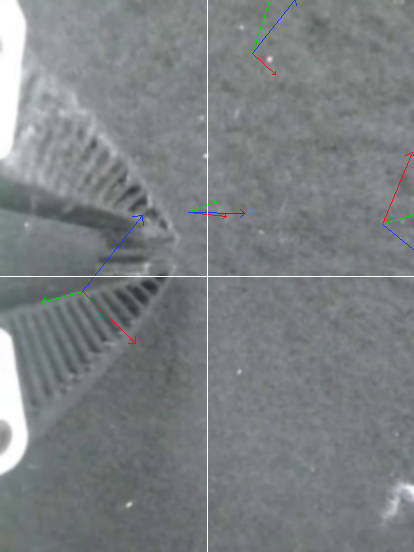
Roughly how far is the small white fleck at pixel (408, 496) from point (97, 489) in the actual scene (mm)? Looks like 87 millimetres.
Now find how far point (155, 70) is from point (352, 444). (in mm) About 120 millimetres, straight-line.
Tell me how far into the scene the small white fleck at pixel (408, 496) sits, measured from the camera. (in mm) Approximately 136 millimetres.
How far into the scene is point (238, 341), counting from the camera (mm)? Close to 138 millimetres.
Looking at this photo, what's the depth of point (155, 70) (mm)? About 141 millimetres from the camera.
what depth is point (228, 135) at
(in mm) That's 141 millimetres.
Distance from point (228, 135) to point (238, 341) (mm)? That's roughly 59 millimetres.
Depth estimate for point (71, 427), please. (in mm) 134 millimetres.
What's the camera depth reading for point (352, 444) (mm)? The depth is 137 millimetres.
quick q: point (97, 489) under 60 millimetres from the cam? no
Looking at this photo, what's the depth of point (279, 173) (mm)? Maybe 140 millimetres.
